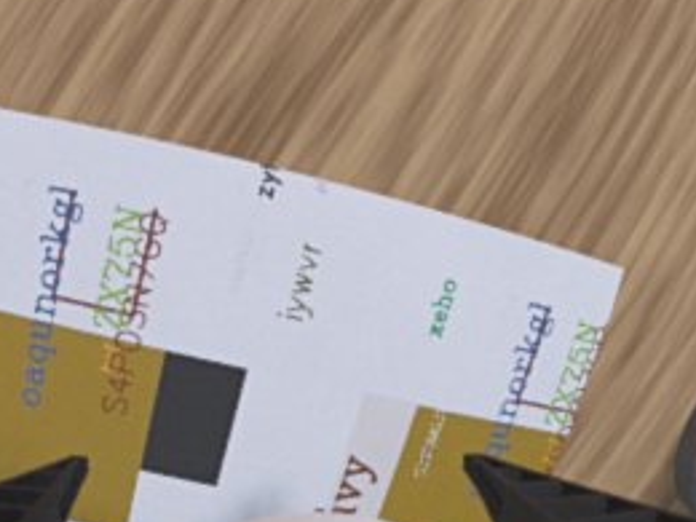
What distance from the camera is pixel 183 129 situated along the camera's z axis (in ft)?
0.79

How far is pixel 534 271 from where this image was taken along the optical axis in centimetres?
27.5

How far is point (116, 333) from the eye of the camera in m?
0.25

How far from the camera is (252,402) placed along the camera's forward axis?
0.859 feet

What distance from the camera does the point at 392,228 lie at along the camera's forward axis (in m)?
0.26

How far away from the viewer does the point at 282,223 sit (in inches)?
9.93

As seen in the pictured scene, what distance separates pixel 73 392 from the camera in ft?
0.81

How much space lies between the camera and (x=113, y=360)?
249 mm

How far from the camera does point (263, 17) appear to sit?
0.783ft
